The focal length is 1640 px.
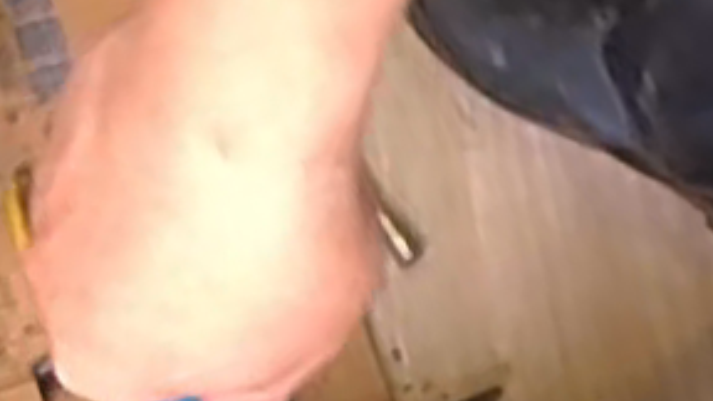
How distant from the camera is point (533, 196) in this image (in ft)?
2.338

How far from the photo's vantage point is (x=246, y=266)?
333 millimetres

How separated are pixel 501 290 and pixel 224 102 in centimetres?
39.4

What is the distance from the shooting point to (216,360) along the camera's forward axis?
352mm

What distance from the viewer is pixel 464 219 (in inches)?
27.82

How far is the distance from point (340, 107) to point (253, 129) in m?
0.017

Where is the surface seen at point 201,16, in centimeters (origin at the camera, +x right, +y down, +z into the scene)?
(-2.9, -3.5, 31.0)

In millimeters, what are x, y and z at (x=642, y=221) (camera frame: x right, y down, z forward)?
(119, 9, 711)

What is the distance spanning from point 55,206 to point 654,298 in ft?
1.263

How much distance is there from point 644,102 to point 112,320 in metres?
0.340

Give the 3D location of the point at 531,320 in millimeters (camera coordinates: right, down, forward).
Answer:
(72, 50, 692)

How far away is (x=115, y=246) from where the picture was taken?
1.134 feet

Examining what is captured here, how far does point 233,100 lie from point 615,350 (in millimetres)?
403

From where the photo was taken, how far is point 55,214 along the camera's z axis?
0.365 m

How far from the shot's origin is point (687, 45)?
61.4cm

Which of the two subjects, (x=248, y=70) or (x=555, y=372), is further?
(x=555, y=372)

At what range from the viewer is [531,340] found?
0.687m

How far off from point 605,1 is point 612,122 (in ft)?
0.163

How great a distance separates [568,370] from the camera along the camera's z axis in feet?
2.241
